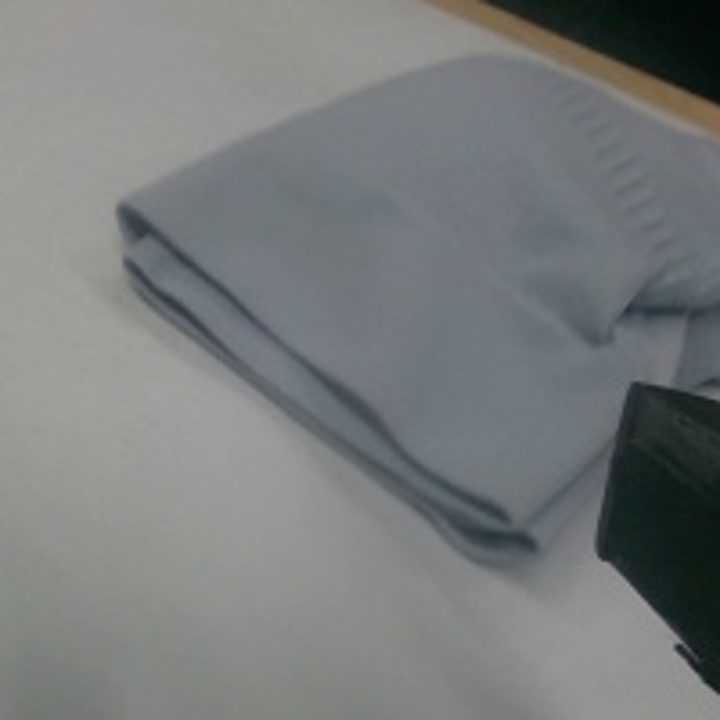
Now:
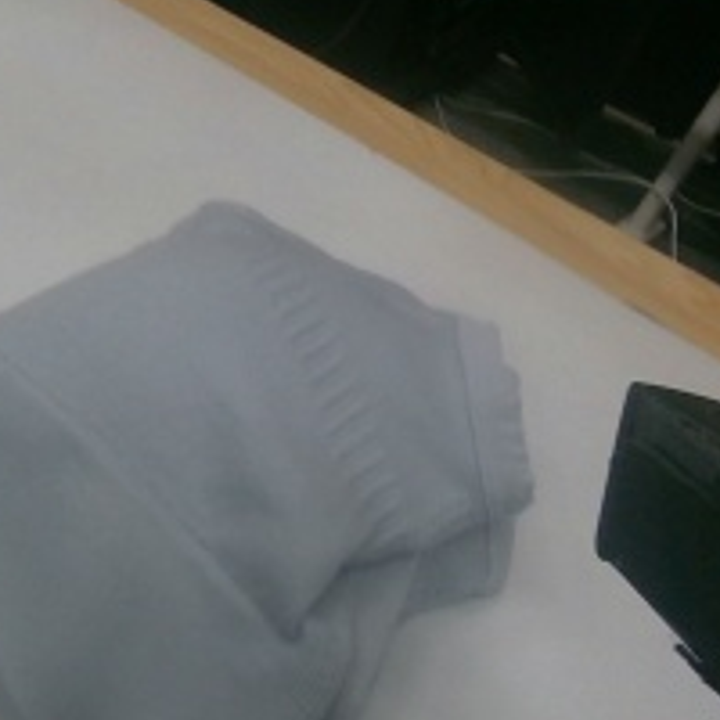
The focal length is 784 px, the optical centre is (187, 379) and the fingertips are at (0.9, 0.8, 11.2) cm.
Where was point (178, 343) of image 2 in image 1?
[472, 123]
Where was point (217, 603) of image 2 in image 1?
[526, 319]
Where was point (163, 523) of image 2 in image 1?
[470, 259]
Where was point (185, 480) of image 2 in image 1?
[489, 225]
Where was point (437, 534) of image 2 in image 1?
[709, 293]
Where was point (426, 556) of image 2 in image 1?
[693, 318]
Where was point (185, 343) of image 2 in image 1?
[479, 123]
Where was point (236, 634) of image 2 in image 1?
[545, 341]
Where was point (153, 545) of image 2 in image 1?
[461, 275]
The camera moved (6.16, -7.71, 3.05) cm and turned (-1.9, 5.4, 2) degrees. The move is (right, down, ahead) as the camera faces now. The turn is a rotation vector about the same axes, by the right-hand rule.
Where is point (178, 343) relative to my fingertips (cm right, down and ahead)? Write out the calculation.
Same point in image 1: (472, 123)
Lens distortion: small
Without the rotation = (472, 123) rotated by (1.9, -5.4, -2) degrees = (384, 93)
Parallax in y = 93 - 343 = -250 px
Pixels from centre = 93 - 379 = -286 px
Depth = (focal length * move down - pixels from centre * move ahead) / parallax = (784 * (-7.71) - (-286) * 3.05) / (-250) = (-6044.64 - (-872.3)) / (-250) = -5172.34 / (-250) = 20.7 cm
Right of the camera = (x - centre x) * depth / focal length = (178 - 187) * 20.7 / 784 = -0.2 cm
Down from the camera = (y - centre y) * depth / focal length = (343 - 379) * 20.7 / 784 = -1.0 cm
From the fingertips = (right, down, depth) - fingertips = (-0.2, -1.0, 20.7) - (0.9, 0.8, 11.2) = (-1.1, -1.8, 9.5) cm
Would closing now pinch that exact spot? no
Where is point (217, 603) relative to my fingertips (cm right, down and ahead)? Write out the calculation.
Same point in image 1: (526, 319)
Lens distortion: small
Without the rotation = (526, 319) rotated by (1.9, -5.4, -2) degrees = (440, 285)
Parallax in y = 285 - 603 = -318 px
Pixels from centre = 285 - 379 = -94 px
Depth = (focal length * move down - pixels from centre * move ahead) / parallax = (784 * (-7.71) - (-94) * 3.05) / (-318) = (-6044.64 - (-286.7)) / (-318) = -5757.94 / (-318) = 18.1 cm
Right of the camera = (x - centre x) * depth / focal length = (217 - 187) * 18.1 / 784 = 0.7 cm
Down from the camera = (y - centre y) * depth / focal length = (603 - 379) * 18.1 / 784 = 5.2 cm
From the fingertips = (right, down, depth) - fingertips = (0.7, 5.2, 18.1) - (0.9, 0.8, 11.2) = (-0.2, 4.4, 6.9) cm
Would closing now pinch that exact spot? no
